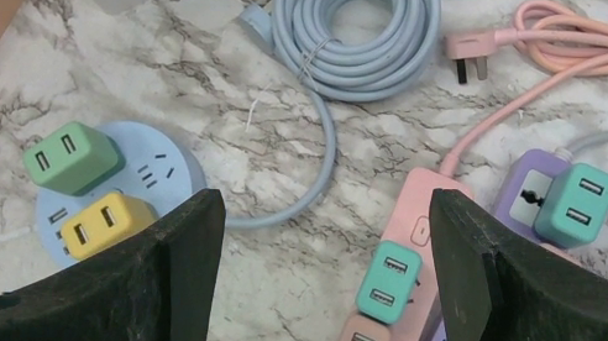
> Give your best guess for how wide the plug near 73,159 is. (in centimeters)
~4.9cm.
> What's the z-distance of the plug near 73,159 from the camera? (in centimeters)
~31.3cm.
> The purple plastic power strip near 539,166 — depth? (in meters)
~0.334m.
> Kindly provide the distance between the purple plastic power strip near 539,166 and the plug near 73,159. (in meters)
~0.281m.
